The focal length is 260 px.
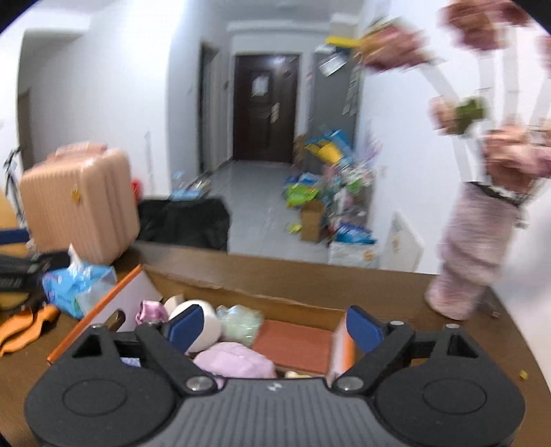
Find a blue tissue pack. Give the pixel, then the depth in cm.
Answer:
[77, 285], 33.3 cm

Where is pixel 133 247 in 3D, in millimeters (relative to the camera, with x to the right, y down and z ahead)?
(-350, -3, 562)

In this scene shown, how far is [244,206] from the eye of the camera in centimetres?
281.0

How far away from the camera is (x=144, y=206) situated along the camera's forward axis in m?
1.14

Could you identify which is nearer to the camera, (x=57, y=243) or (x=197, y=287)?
(x=197, y=287)

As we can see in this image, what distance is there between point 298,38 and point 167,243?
13.884 ft

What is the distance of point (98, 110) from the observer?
2168 mm

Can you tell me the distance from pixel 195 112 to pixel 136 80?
100.8cm

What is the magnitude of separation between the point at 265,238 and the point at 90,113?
268.0 cm

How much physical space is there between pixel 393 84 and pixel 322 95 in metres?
1.27

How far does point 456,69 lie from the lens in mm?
583

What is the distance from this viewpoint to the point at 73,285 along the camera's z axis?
33.0 cm

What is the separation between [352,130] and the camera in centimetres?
254.4

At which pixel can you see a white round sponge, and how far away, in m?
(212,330), 0.287 m

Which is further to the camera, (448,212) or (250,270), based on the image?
(448,212)

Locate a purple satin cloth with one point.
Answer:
[149,309]

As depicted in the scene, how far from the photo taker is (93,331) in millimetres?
74

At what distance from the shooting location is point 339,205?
6.480ft

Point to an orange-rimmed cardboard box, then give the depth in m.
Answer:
[103, 306], 0.294 m

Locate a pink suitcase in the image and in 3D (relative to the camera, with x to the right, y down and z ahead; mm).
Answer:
(79, 203), at (-371, -85, 373)

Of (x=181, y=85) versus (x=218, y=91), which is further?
(x=218, y=91)

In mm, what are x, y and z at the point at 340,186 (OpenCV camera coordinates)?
(519, -495, 1982)
